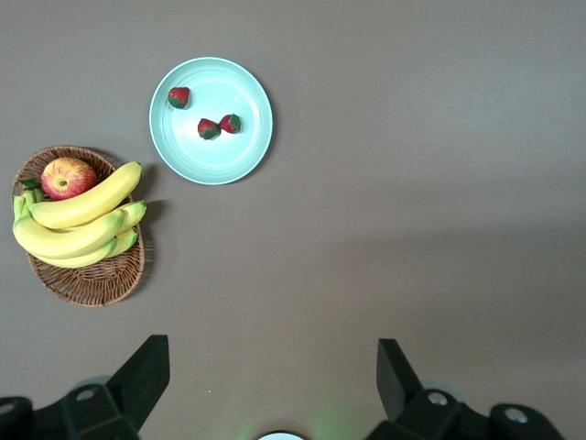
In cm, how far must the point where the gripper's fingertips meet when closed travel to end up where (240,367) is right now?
56.5

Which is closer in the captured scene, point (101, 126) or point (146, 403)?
point (146, 403)

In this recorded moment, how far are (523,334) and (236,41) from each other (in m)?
0.727

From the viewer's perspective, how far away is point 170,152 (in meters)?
0.585

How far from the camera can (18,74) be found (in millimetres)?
578

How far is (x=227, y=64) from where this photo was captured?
55.3 centimetres

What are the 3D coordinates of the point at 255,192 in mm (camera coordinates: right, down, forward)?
(-70, -53, 612)

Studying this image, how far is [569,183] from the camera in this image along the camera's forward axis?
1.986 ft

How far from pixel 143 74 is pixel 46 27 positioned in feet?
0.543

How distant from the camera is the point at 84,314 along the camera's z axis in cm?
66.3

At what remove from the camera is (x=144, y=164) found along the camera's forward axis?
0.606m

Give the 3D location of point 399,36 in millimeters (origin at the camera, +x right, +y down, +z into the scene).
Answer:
(165, -299, 562)

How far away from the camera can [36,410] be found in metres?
0.106

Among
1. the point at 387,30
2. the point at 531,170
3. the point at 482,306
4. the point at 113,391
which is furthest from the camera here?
the point at 482,306

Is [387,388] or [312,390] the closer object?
[387,388]

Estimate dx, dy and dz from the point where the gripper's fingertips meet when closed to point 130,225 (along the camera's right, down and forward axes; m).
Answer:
(-0.253, -0.059, 0.399)

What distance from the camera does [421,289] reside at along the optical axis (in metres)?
0.643

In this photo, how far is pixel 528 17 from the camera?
0.554 m

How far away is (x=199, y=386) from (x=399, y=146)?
1.916 feet

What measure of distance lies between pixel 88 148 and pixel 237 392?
0.517m

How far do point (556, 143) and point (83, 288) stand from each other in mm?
859

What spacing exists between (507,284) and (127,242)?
2.196 feet

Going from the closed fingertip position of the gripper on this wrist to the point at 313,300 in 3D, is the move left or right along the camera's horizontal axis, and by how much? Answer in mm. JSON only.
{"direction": "right", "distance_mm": 43}

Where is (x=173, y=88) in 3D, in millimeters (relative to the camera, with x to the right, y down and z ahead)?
(-192, -213, 555)

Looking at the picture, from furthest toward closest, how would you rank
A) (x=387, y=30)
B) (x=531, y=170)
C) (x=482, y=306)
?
(x=482, y=306)
(x=531, y=170)
(x=387, y=30)

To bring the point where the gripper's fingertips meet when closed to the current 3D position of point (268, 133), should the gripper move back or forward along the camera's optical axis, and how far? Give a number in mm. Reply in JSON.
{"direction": "forward", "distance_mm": 406}

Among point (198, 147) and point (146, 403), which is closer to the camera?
point (146, 403)
